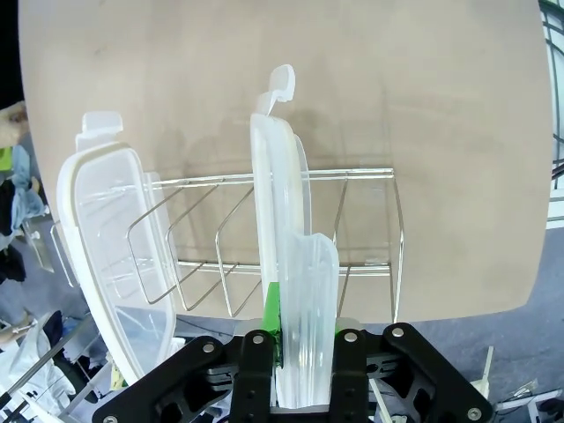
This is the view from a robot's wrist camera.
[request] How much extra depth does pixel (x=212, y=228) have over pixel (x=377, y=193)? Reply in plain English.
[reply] It's 5.5cm farther away.
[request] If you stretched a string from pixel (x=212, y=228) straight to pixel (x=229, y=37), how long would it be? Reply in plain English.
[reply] Roughly 18.0cm in a straight line.
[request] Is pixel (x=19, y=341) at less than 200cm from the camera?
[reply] no
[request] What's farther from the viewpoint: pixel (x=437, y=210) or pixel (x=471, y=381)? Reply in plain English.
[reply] Pixel (x=471, y=381) is the more distant one.
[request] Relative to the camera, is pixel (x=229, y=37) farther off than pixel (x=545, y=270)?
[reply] no
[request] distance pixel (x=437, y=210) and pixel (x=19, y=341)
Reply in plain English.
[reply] ~396.3cm
